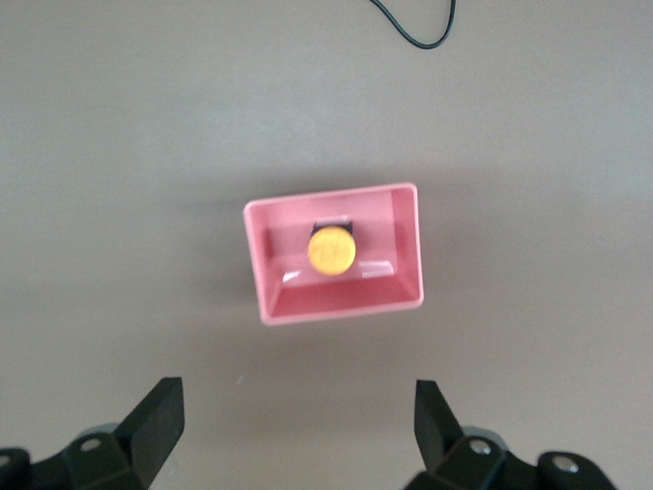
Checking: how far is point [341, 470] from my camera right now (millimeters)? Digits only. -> 467
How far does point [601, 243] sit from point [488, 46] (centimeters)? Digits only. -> 23.8
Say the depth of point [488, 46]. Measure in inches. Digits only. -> 14.6
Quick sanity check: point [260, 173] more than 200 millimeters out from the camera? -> yes
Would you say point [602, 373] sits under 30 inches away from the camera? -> yes
